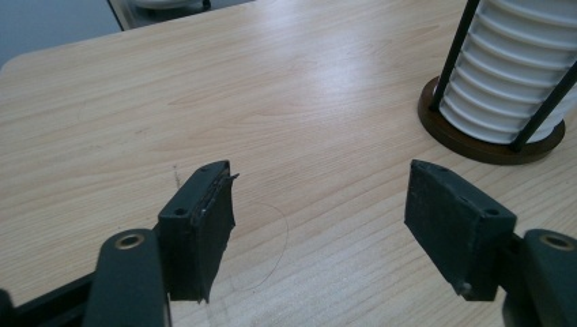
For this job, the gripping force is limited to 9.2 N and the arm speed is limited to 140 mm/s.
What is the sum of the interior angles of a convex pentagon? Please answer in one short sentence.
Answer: The interior angles of a convex pentagon sum to 540 degrees.
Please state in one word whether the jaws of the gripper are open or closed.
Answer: Open
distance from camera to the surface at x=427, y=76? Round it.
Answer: 12 in
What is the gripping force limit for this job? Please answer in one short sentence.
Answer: The gripping force limit is 9.2 N.
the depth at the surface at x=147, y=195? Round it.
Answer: 8 in
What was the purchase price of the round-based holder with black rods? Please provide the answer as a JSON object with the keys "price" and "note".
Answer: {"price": null, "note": "The price cannot be determined from the photo."}
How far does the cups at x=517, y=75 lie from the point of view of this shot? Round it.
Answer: 7 in
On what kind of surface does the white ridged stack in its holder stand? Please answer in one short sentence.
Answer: It stands on a table with a light wood-grain surface.
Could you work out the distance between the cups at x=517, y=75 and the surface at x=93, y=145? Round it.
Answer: 12 in
